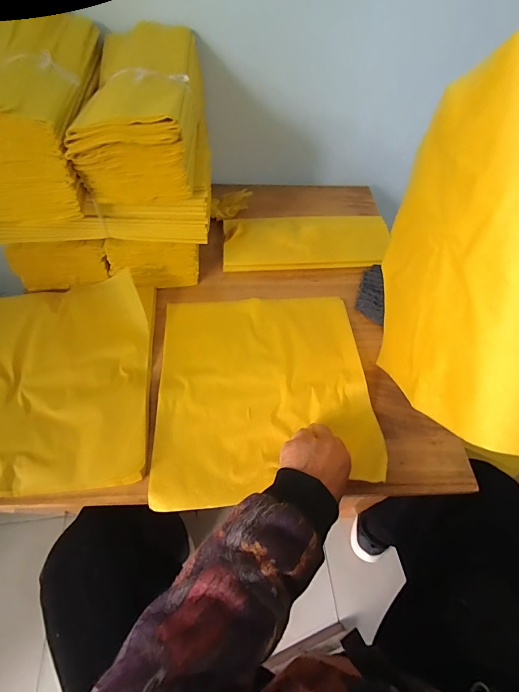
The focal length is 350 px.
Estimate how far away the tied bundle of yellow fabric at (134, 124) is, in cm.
51.3
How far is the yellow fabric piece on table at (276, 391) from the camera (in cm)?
49.3
